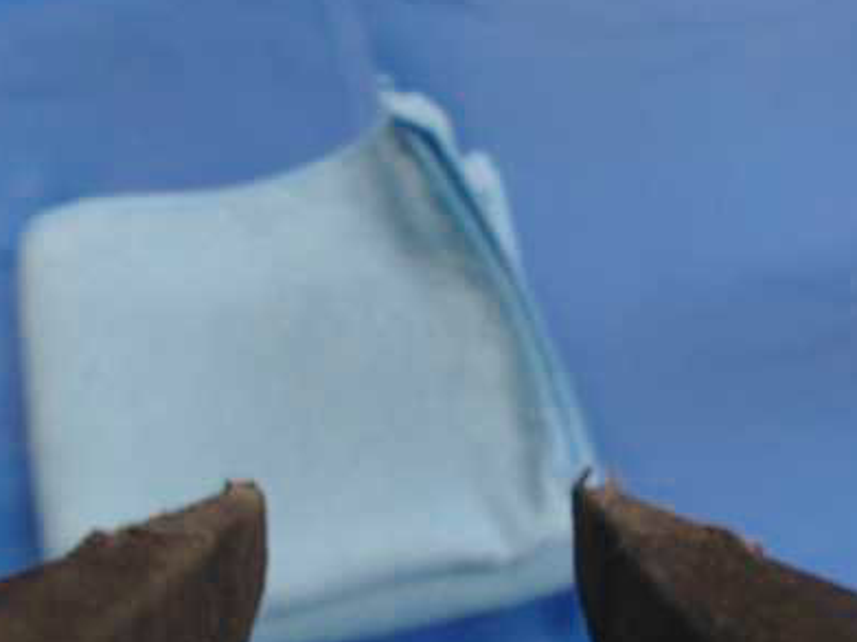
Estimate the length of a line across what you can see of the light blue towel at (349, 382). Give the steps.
Actual span ≈ 14.4 cm
Opposite edges: (36, 489), (538, 318)
Apparent span = √((538 − 36)² + (489 − 318)²) = 530 px
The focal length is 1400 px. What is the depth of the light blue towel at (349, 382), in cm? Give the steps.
Distance from the camera = focal length × actual span / apparent span = 1400 × 14.4 / 530 = 38.0 cm
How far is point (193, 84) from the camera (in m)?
0.446
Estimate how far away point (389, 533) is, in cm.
35.9
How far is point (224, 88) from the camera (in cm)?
44.4
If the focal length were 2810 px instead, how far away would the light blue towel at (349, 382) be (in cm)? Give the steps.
Distance from the camera = focal length × actual span / apparent span = 2810 × 14.4 / 530 = 76.3 cm
